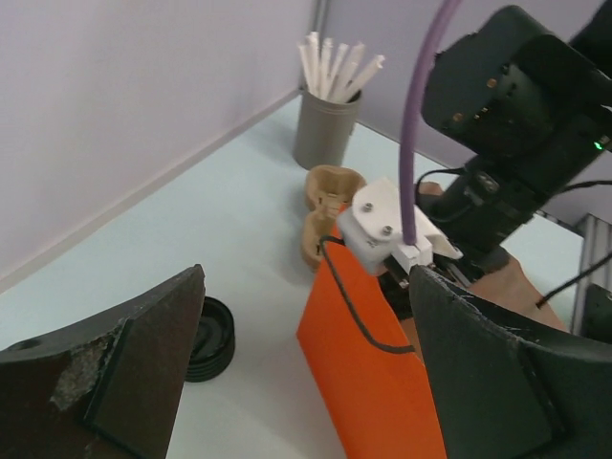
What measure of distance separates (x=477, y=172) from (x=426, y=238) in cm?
7.8

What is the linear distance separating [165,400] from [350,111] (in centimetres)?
61.8

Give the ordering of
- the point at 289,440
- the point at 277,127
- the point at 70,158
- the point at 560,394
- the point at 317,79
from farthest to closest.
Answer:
1. the point at 277,127
2. the point at 317,79
3. the point at 70,158
4. the point at 289,440
5. the point at 560,394

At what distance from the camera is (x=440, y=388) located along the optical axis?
116mm

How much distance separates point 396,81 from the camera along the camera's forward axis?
0.859 metres

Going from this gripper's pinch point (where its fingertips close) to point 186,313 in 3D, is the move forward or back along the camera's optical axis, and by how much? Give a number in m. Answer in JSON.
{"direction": "back", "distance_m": 0.020}

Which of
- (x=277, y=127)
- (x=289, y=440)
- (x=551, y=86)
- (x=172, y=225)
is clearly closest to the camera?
(x=551, y=86)

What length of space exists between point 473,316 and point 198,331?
415 millimetres

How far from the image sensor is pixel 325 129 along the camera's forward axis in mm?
675

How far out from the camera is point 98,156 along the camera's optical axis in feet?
1.786

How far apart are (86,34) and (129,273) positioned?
0.311 metres

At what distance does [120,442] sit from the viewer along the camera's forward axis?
85 mm

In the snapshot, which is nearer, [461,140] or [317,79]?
[461,140]

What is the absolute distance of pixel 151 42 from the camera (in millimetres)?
526

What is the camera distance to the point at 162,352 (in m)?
0.108

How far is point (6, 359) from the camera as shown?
0.063 meters

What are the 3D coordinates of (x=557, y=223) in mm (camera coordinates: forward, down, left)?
(821, -20, -552)

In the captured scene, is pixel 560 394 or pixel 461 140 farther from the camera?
pixel 461 140

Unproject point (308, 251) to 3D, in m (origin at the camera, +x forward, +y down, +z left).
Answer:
(0.543, 0.028, 0.001)

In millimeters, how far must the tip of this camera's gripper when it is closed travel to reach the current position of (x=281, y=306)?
408

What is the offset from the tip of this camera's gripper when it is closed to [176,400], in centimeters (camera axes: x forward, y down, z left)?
(-2.9, 3.7, 4.1)

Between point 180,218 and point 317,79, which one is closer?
point 180,218

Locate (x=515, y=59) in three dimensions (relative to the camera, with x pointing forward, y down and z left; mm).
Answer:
(182, -85, -102)

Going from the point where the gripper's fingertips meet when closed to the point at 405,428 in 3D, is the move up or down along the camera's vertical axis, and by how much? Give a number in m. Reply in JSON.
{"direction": "down", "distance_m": 0.136}

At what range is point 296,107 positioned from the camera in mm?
892

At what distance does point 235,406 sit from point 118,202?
0.390 m

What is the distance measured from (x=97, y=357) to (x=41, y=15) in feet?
1.557
